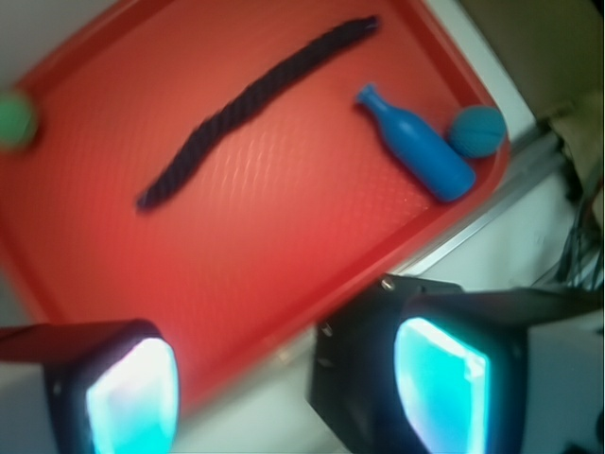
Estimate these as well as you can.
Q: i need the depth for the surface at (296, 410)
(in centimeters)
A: About 27.8 centimeters.
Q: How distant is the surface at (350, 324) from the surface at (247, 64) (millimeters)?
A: About 227 millimeters.
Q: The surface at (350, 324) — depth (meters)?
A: About 0.250 meters.
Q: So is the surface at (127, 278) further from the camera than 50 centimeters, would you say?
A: Nope.
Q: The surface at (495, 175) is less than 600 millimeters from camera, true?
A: Yep.
